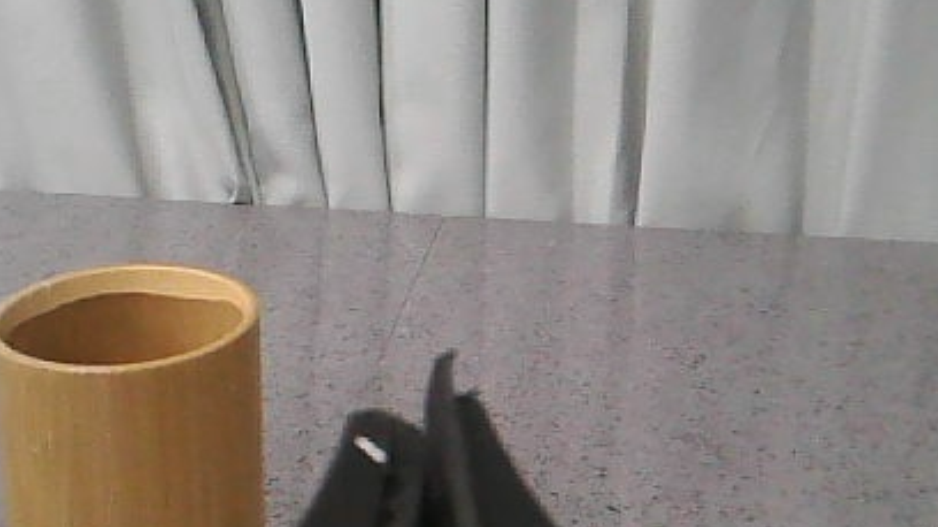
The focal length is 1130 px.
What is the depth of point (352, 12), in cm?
80.4
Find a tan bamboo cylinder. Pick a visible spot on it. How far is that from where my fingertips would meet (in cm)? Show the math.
Where the fingertips would meet: pixel (426, 493), depth ≈ 11.7 cm
Tan bamboo cylinder: pixel (125, 369), depth ≈ 31.2 cm
Ahead = object depth - fingertip depth = 31.2 - 11.7 = 19.5 cm
Right of the fingertips ≈ -7.8 cm
Down from the fingertips ≈ 1.9 cm
Straight-line distance = sqrt(ahead^2 + right^2 + down^2) = sqrt(19.5^2 + (-7.8)^2 + 1.9^2) = 21.1 cm
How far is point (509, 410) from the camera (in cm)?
55.5
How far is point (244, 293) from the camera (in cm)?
36.4
